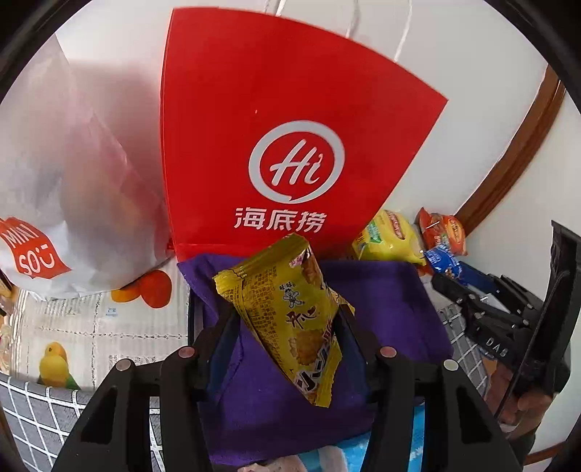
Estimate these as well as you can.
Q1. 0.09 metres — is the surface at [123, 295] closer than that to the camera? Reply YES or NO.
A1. NO.

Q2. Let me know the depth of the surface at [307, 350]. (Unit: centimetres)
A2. Approximately 9.8 centimetres.

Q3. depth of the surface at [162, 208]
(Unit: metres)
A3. Approximately 0.240 metres.

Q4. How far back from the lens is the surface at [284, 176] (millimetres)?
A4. Approximately 186 millimetres.

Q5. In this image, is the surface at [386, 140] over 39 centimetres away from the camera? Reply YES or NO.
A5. NO.

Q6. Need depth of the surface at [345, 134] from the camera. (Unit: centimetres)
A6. Approximately 16.1 centimetres.

